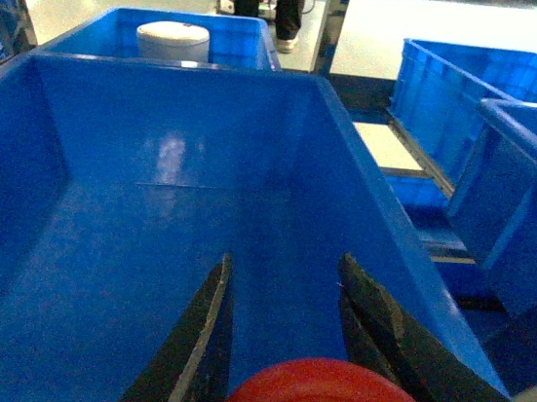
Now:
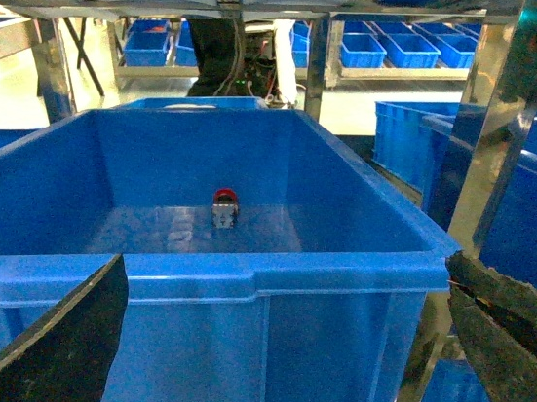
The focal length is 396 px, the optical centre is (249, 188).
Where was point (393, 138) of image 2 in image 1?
[420, 92]
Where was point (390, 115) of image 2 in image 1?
[422, 63]
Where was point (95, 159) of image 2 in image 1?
[40, 126]
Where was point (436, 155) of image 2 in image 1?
[486, 153]
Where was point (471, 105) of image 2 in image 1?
out of view
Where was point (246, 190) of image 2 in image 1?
[239, 171]
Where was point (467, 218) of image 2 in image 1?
out of view
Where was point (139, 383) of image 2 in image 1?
out of view
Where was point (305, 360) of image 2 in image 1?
out of view
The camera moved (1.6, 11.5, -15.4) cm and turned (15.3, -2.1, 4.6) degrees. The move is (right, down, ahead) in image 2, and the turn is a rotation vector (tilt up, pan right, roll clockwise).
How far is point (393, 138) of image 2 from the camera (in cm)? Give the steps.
Same point in image 1: (420, 92)
Lens distortion: small
Corrected for the turn = (420, 92) rotated by (-15.3, 2.1, -4.6) degrees = (428, 185)
Parallax in y = 185 - 138 = 47 px
Pixels from centre = 185 - 188 = -3 px
Depth = (focal length · move down - pixels from centre · move ahead) / parallax = (396 · 11.5 - (-3) · (-15.4)) / 47 = (4554 - 46.2) / 47 = 4507.8 / 47 = 95.9 cm
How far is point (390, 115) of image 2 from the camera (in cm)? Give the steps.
Same point in image 1: (422, 63)
Lens distortion: small
Corrected for the turn = (422, 63) rotated by (-15.3, 2.1, -4.6) degrees = (424, 158)
Parallax in y = 158 - 115 = 43 px
Pixels from centre = 158 - 188 = -30 px
Depth = (focal length · move down - pixels from centre · move ahead) / parallax = (396 · 11.5 - (-30) · (-15.4)) / 43 = (4554 - 462) / 43 = 4092 / 43 = 95.2 cm
